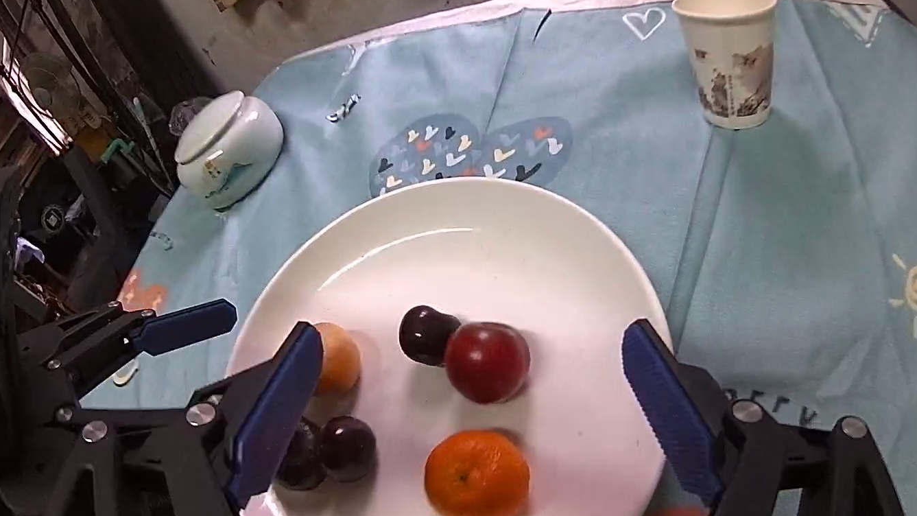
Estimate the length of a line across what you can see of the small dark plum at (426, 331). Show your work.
Physical size ≈ 2.9 cm
Endpoints: (414, 360), (436, 309)
Size in pixels = √((436 − 414)² + (360 − 309)²) = 56 px
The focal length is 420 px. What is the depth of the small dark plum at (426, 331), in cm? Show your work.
Distance from the camera = focal length × physical size ÷ size in pixels = 420 × 2.9 ÷ 56 = 21.8 cm
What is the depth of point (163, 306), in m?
0.349
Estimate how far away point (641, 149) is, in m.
0.260
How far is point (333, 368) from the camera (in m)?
0.208
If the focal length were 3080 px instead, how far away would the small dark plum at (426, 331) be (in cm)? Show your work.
Distance from the camera = focal length × physical size ÷ size in pixels = 3080 × 2.9 ÷ 56 = 159.5 cm
